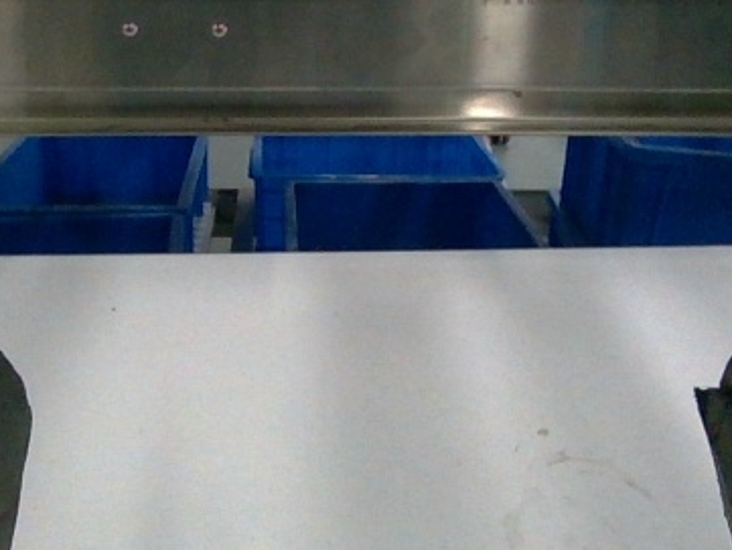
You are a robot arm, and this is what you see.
**Camera-to-point at <159, 500> range? (in centimetres)**
40 cm

**Depth comparison between the point at <690, 199> and the point at <149, 80>: which is farther?**
the point at <690, 199>

**the point at <295, 268> further than 30 cm from cam**
yep

